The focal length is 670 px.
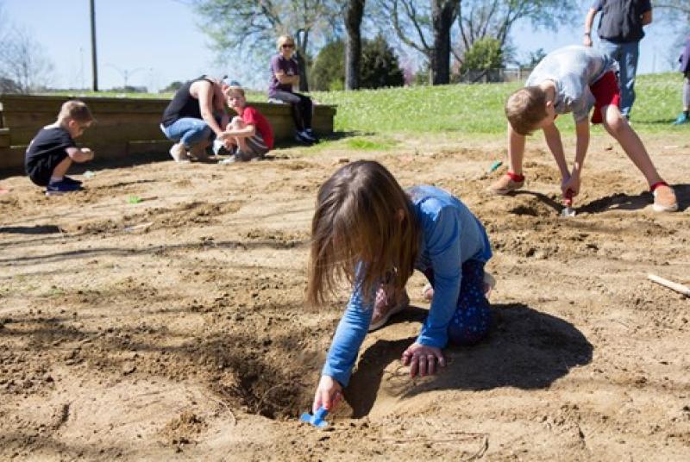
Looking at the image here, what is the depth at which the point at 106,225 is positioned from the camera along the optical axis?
177 inches

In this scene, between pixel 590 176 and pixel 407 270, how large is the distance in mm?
3535

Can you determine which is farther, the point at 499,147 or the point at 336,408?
the point at 499,147

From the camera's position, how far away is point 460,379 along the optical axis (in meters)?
2.31

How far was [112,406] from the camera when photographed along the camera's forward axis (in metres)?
2.14

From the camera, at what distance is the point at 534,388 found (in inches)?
87.1

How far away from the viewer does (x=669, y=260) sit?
337 cm

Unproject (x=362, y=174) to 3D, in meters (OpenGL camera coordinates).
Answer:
(0.05, 0.17, -2.04)

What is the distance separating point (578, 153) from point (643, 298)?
172 cm

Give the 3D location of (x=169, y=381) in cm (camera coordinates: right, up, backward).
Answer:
(-62, -53, -233)

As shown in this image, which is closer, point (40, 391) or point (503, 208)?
point (40, 391)

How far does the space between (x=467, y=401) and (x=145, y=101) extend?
6940 mm

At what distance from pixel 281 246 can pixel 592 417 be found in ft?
7.15

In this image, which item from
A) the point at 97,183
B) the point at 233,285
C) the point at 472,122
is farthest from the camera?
the point at 472,122

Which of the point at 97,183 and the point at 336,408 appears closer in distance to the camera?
the point at 336,408

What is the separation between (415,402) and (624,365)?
2.48ft

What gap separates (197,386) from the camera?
232cm

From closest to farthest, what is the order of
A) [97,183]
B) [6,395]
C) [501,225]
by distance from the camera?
[6,395]
[501,225]
[97,183]

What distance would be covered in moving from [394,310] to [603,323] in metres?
0.85

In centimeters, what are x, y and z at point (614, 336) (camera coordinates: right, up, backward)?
(104, -41, -256)

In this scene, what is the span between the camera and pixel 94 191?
226 inches

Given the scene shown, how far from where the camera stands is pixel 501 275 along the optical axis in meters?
3.29

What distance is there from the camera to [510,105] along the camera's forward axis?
153 inches
